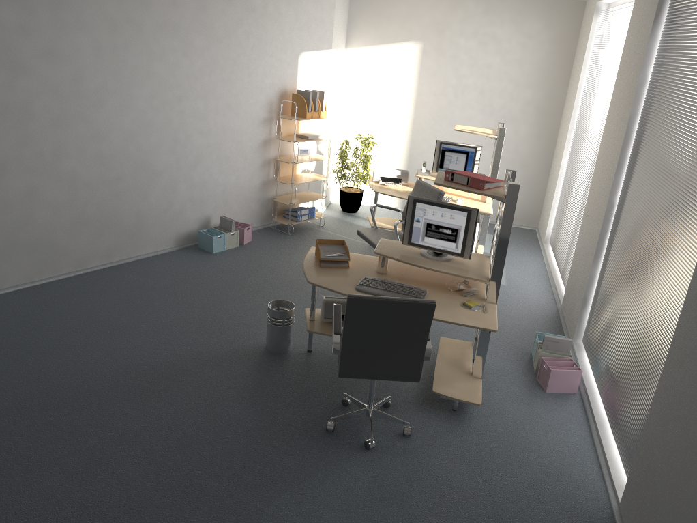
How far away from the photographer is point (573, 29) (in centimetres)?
764

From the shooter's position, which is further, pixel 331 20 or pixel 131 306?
pixel 331 20

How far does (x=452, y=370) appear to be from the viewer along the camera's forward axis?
442 centimetres

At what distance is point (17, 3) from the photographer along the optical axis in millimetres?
4664

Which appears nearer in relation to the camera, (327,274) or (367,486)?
(367,486)

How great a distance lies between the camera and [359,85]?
8.42 m

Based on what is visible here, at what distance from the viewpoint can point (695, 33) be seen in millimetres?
3602

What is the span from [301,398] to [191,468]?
0.96 metres

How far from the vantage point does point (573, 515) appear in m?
3.34

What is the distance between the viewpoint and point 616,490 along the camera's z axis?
11.4 feet

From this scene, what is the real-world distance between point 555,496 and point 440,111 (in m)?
5.92

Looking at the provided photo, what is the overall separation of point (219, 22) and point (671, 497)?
5.62 meters

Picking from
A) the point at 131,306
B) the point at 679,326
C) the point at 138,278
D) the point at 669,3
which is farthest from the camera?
the point at 138,278

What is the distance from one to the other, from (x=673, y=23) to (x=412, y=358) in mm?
2890

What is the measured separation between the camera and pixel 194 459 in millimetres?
3484

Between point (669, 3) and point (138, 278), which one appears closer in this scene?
point (669, 3)

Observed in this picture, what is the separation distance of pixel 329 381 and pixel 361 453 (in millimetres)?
809

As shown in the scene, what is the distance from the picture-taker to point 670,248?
11.4 feet

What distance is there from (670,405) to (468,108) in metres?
5.99

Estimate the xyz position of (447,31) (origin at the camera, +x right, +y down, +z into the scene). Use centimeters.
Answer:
(131, -302, 796)

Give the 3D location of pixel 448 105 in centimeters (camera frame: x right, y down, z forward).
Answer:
(136, -213, 826)

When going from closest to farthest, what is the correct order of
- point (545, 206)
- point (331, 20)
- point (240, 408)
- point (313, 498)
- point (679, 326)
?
point (679, 326)
point (313, 498)
point (240, 408)
point (331, 20)
point (545, 206)

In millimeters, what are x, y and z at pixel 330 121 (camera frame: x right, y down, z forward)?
(-243, -1871, 8112)
